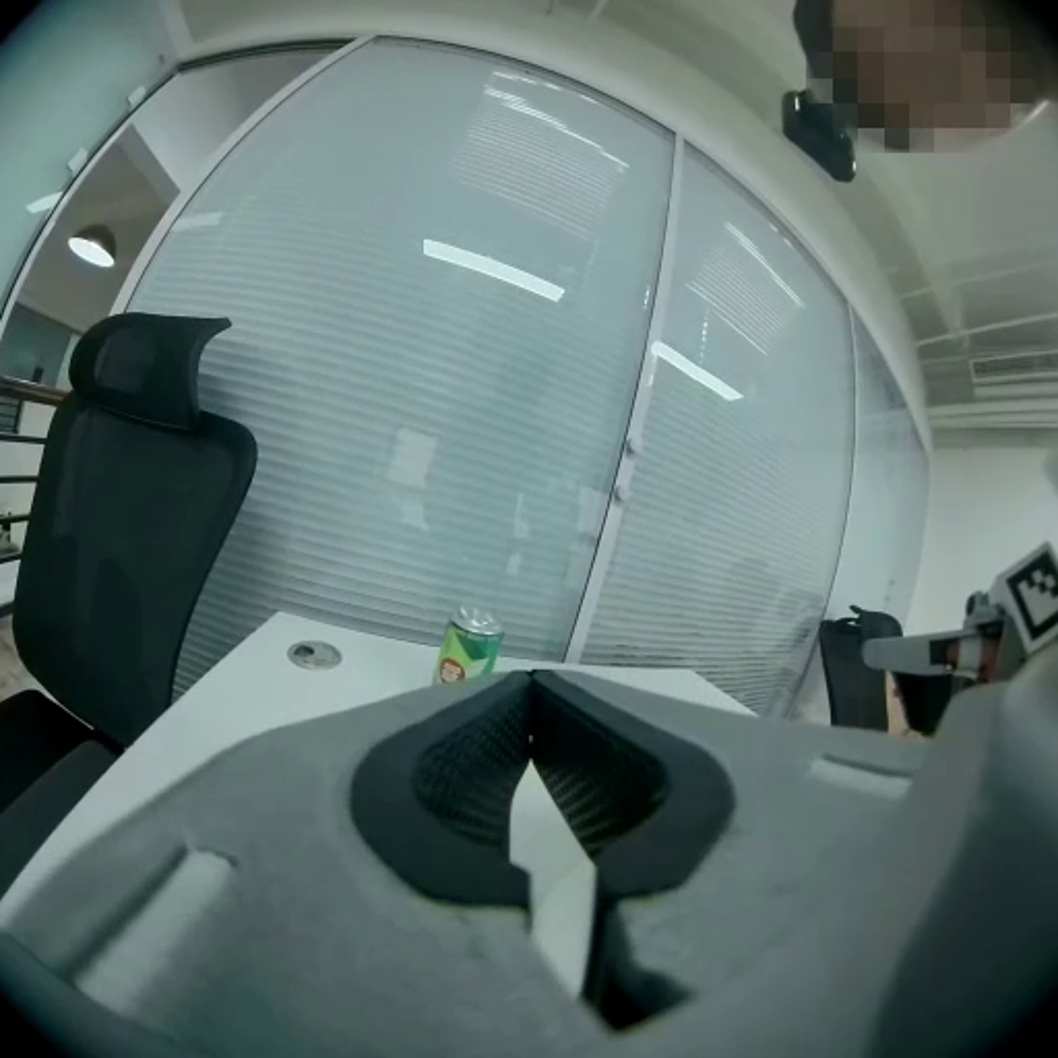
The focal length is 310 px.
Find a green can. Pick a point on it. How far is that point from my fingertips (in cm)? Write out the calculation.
Where the fingertips would meet: at (555, 669), depth ≈ 11.0 cm
Green can: at (472, 645), depth ≈ 31.2 cm
Ahead = object depth − fingertip depth = 31.2 − 11.0 = 20.2 cm
Right of the fingertips ≈ -7.3 cm
Down from the fingertips ≈ 7.2 cm
Total distance = √(ahead² + right² + down²) = √(20.2² + (-7.3)² + 7.2²) = 22.7 cm
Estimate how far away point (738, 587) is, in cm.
73.7
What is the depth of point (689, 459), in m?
0.638
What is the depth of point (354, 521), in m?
0.466
